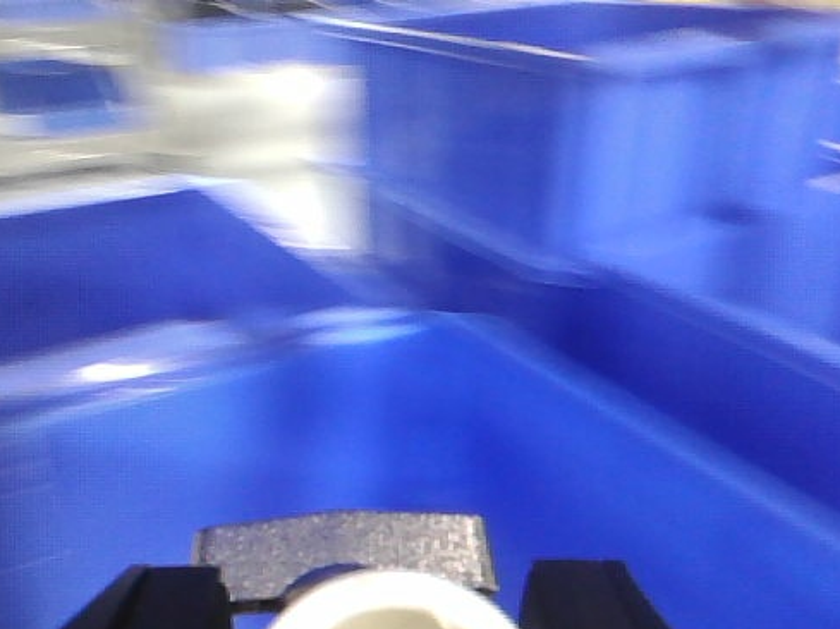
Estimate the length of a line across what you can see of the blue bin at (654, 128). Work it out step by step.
True size ≈ 42.0 cm
Endpoints: (369, 150), (817, 116)
Size in the image = √((817 − 369)² + (150 − 116)²) = 449 px
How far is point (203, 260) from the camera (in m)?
0.89
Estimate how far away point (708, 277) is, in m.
0.71
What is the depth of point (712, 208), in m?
0.74
